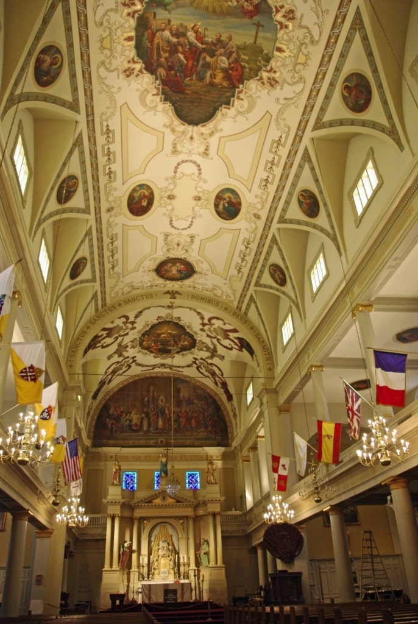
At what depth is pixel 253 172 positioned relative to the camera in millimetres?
17484

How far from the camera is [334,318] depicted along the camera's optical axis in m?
17.2

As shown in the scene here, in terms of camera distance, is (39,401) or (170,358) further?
(170,358)

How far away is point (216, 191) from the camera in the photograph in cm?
1873

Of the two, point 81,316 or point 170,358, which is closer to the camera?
point 81,316

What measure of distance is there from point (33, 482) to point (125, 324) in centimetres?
1173

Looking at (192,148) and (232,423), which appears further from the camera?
(232,423)

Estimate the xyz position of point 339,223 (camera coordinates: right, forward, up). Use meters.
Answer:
(4.18, 16.42, 2.83)

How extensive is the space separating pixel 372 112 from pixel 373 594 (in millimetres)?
15291

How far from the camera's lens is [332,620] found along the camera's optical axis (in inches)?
299

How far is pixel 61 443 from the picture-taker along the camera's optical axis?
14367 mm

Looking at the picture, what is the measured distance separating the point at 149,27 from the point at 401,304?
10.6 m

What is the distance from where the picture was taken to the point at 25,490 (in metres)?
15.1

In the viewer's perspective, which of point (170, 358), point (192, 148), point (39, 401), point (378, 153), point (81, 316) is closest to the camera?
point (39, 401)

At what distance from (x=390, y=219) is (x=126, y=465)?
80.4 feet

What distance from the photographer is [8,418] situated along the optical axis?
795 inches

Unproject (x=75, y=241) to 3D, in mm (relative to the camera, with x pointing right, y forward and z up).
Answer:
(-4791, 18484, 2533)

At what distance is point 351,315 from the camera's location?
50.9 feet

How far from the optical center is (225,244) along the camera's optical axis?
21.1m

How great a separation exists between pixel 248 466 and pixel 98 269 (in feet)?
52.5

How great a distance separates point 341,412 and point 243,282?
327 inches

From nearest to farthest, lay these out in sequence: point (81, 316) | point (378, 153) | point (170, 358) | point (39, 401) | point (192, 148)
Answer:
point (39, 401) < point (378, 153) < point (192, 148) < point (81, 316) < point (170, 358)

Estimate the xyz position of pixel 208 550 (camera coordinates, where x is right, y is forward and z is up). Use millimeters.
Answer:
(-16, 27469, -12758)
